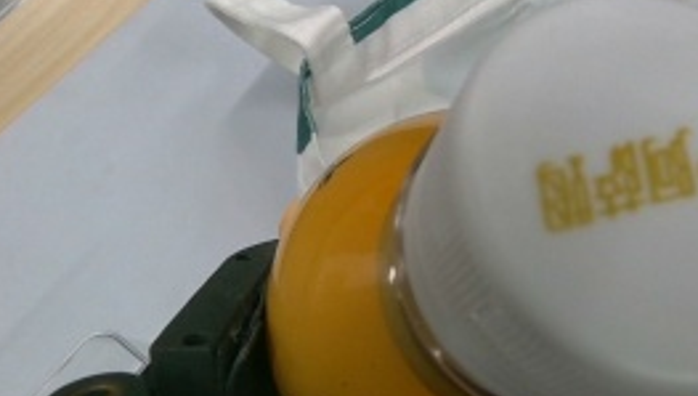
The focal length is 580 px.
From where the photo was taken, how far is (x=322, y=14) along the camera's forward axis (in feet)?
0.761

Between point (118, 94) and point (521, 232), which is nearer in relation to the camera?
point (521, 232)

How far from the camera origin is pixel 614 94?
0.044 meters

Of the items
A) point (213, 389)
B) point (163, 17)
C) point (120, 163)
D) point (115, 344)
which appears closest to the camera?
point (213, 389)

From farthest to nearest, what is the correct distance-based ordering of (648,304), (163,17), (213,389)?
(163,17) > (213,389) > (648,304)

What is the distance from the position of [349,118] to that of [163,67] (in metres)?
0.155

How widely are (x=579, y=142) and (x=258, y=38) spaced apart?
0.763 ft

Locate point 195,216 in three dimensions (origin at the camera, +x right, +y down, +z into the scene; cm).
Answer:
(-8.8, 1.2, 34.7)

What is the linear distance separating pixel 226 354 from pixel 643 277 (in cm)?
5.2

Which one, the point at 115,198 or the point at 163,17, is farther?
the point at 163,17

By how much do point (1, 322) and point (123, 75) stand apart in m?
0.158

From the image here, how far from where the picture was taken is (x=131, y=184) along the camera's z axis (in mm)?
354

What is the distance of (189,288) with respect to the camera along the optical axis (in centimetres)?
33.4

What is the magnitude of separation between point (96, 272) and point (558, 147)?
33.7cm

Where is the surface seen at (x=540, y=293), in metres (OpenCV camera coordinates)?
(0.014, 0.007, 0.041)

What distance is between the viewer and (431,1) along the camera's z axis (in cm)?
25.8

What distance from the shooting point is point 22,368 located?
0.323 m

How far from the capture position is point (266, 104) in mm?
368

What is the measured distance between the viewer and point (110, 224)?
34.6 cm

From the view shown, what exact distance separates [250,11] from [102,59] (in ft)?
0.540

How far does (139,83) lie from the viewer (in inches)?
14.72

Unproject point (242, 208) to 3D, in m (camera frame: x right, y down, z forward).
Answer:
(-0.061, 0.007, 0.348)

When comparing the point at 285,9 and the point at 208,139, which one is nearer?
the point at 285,9
